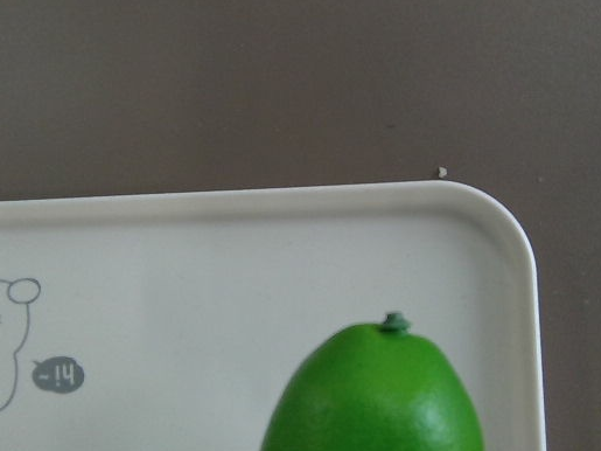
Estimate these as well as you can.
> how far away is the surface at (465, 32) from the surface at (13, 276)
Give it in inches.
~9.3 inches
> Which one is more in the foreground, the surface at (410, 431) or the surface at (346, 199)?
the surface at (410, 431)
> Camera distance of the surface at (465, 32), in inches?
~8.6 inches
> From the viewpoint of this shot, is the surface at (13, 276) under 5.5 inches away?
no
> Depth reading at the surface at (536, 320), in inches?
~7.4 inches
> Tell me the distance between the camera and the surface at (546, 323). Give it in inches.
~7.6 inches
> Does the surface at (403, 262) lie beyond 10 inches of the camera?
no
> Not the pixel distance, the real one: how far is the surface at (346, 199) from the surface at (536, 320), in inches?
~3.3 inches
